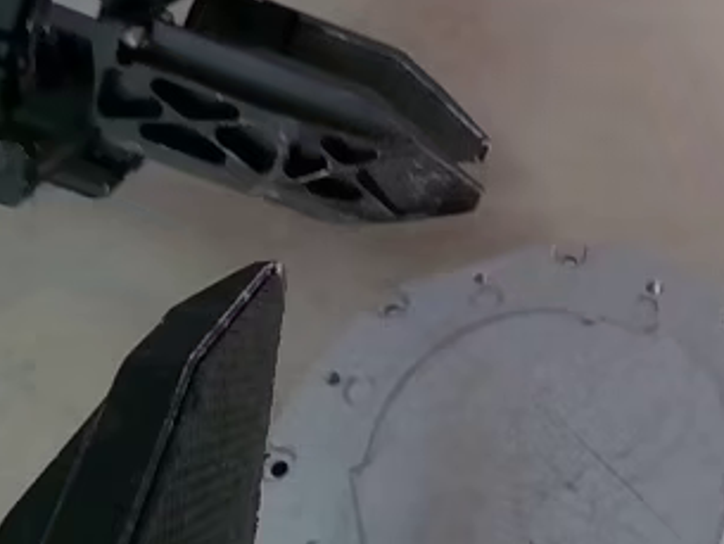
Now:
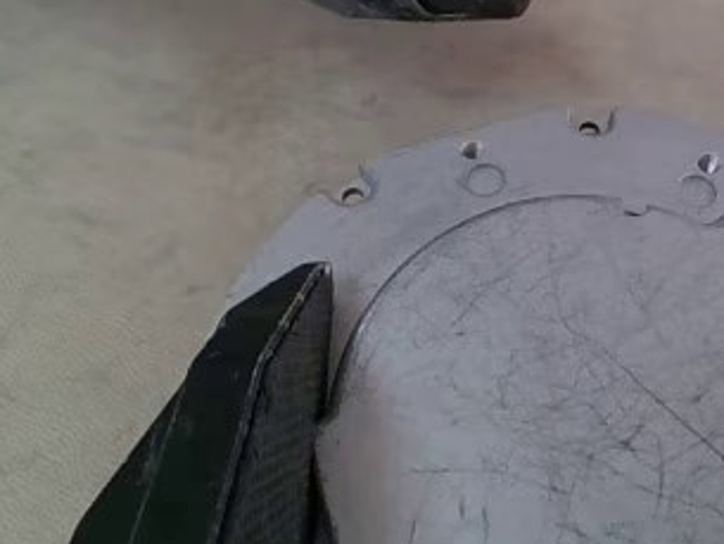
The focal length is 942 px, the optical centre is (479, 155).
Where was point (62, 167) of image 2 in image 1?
[62, 373]
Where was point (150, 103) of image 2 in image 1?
[138, 307]
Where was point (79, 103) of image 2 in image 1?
[73, 312]
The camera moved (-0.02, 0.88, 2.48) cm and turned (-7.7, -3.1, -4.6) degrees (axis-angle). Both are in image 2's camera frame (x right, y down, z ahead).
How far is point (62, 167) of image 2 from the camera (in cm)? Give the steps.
Same point in image 1: (62, 373)
Lens distortion: small
Corrected for the turn = (62, 373) rotated by (7.7, 3.1, 4.6) degrees = (118, 209)
Disparity in x = 118 - 62 = 56 px
Pixels from centre = 118 - 479 = -361 px
Depth = (focal length * move right - pixels from centre * move ahead) / disparity = (942 * (-0.02) - (-361) * 2.48) / 56 = (-18.84 - (-895.28)) / 56 = 876.44 / 56 = 15.7 cm
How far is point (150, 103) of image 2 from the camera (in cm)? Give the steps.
Same point in image 1: (138, 307)
Lens distortion: small
Corrected for the turn = (138, 307) rotated by (7.7, 3.1, 4.6) degrees = (192, 153)
Disparity in y = 153 - 103 = 50 px
Pixels from centre = 153 - 155 = -2 px
Depth = (focal length * move down - pixels from centre * move ahead) / disparity = (942 * 0.88 - (-2) * 2.48) / 50 = (828.96 - (-4.96)) / 50 = 833.92 / 50 = 16.7 cm
